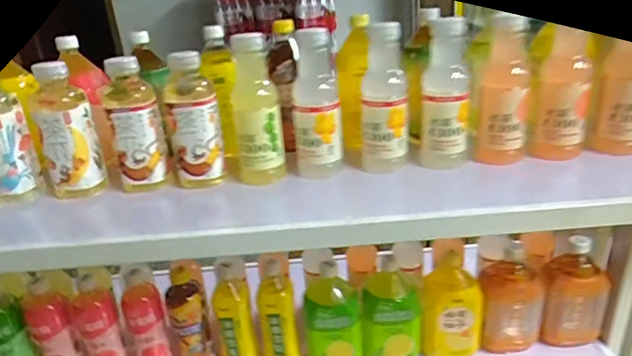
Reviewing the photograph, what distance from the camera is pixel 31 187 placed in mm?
655

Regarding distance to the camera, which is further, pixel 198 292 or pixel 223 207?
pixel 198 292

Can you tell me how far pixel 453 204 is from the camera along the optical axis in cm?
74.6

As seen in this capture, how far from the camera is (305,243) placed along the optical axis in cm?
51.9

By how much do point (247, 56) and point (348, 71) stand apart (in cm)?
19.4

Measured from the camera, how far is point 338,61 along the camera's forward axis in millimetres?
758

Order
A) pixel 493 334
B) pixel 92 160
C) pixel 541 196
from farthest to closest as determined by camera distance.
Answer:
pixel 493 334 → pixel 541 196 → pixel 92 160

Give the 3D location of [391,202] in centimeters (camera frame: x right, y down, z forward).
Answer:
(12.1, 4.0, 73.2)

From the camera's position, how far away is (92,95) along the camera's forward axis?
72.7 centimetres

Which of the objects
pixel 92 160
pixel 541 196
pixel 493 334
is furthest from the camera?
pixel 493 334

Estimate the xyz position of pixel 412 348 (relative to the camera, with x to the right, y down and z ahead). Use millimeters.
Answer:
(167, 295, 793)

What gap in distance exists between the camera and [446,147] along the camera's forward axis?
642 millimetres

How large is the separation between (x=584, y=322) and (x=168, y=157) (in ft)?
2.492

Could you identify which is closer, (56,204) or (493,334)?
(56,204)

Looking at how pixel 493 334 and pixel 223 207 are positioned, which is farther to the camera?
pixel 493 334

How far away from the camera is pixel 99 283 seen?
2.529 ft

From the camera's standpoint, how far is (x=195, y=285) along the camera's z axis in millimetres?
764

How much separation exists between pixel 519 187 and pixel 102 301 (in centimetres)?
69.8

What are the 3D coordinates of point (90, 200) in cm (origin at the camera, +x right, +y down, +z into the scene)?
(-33.0, 3.3, 66.7)

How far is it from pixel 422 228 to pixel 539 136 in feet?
0.895

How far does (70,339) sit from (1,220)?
0.775 feet

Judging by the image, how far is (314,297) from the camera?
2.469 feet

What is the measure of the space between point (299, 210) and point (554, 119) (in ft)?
1.283
